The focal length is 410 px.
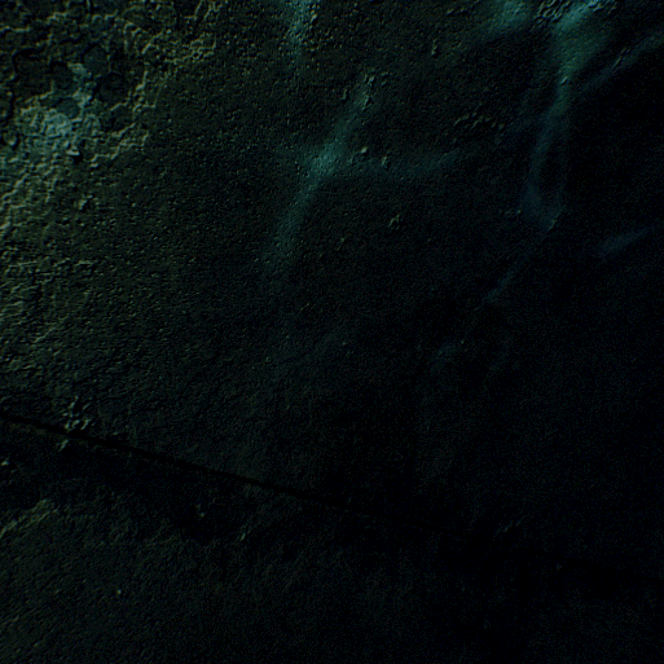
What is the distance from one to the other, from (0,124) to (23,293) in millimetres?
329

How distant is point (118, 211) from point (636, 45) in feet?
5.14

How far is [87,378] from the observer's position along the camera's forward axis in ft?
3.10

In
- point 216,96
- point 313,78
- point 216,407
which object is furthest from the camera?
point 216,407

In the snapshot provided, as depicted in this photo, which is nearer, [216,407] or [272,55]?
[272,55]

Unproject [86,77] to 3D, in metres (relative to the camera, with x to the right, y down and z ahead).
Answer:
(-0.50, -0.52, 0.78)

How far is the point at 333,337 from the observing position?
140 centimetres

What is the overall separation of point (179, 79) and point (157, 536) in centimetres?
114

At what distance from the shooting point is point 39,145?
0.77 m

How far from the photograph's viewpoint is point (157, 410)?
3.56 ft

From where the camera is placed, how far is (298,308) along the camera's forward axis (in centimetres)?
129

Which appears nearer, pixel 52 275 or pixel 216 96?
pixel 52 275

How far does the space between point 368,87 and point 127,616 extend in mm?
1515

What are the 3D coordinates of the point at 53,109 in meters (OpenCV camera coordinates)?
(-0.56, -0.45, 0.76)

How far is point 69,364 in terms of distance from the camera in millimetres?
910

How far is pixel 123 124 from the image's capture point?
33.3 inches

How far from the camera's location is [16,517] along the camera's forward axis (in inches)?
34.2

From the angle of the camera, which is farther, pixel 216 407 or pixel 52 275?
pixel 216 407

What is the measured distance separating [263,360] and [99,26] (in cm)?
89

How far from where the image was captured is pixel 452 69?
1.17 metres

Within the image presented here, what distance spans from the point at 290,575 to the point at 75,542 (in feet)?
2.32

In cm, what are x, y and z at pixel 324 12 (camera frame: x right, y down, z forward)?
(-2, -77, 96)

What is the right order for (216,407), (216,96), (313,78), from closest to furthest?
(216,96)
(313,78)
(216,407)
